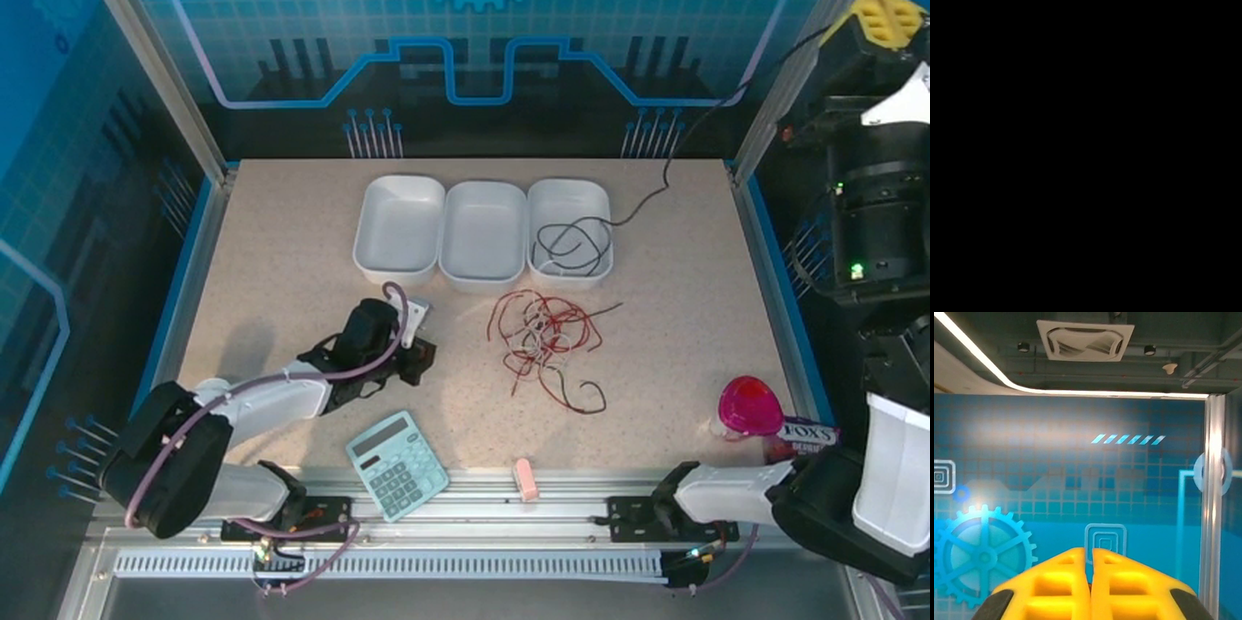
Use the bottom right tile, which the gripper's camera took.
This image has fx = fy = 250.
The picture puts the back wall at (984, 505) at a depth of 26.4 inches.
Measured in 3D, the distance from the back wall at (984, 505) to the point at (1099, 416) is 15.3 inches.
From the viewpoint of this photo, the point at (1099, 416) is 26.3 inches away.
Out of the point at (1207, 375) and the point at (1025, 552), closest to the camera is the point at (1025, 552).
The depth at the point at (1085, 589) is 2.5 inches.
